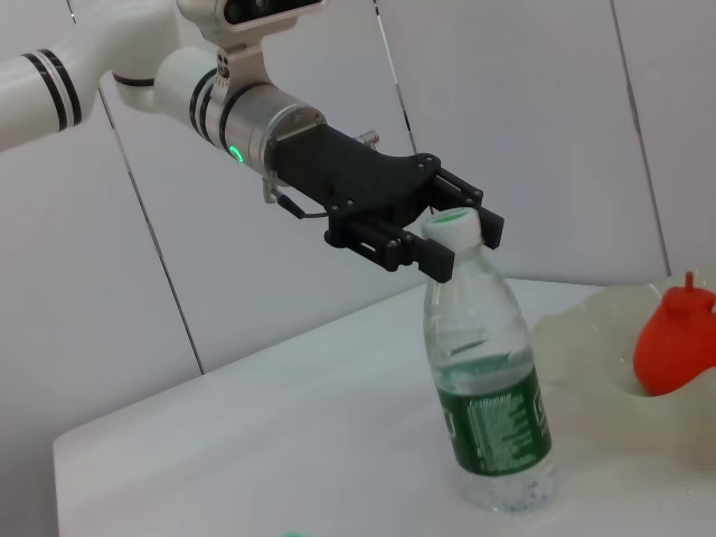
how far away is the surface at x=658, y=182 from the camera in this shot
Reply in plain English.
The surface at x=658, y=182 lies at roughly 68.4cm from the camera.
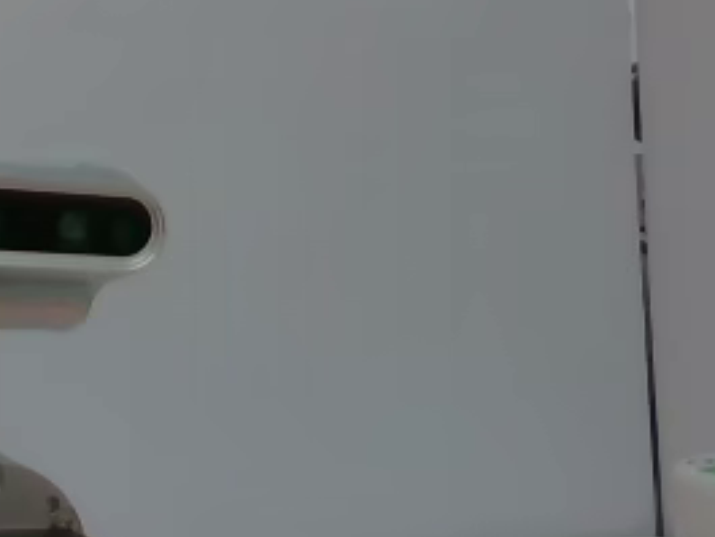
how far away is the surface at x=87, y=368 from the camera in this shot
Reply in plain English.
The surface at x=87, y=368 lies at roughly 87.8cm from the camera.
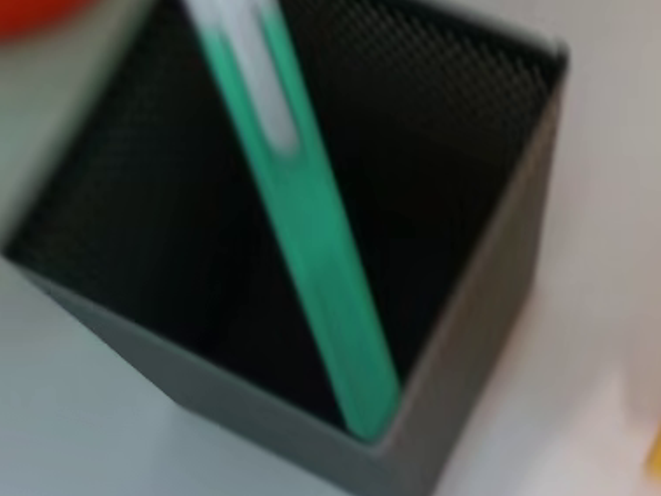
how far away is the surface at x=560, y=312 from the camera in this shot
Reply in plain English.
The surface at x=560, y=312 lies at roughly 27.5cm from the camera.
